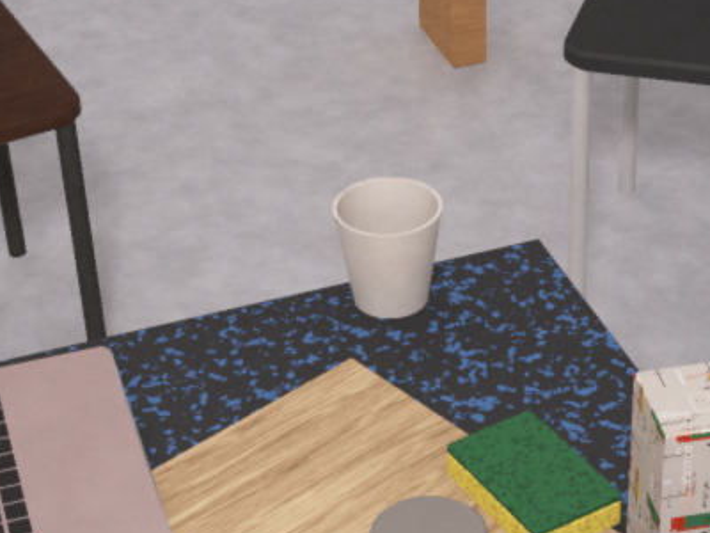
Is point <4, 343> located more distant from the camera compared to the cup at <389, 260>? Yes or no? Yes
Which is at a greater distance from the camera, point <284, 326> or point <109, 523>? Point <284, 326>, by depth.
what depth is the sponge at <533, 484> at Roughly 1.37 m.
Work out how far point <584, 310> is from the camera's viewpoint. Close to 1.59 m.
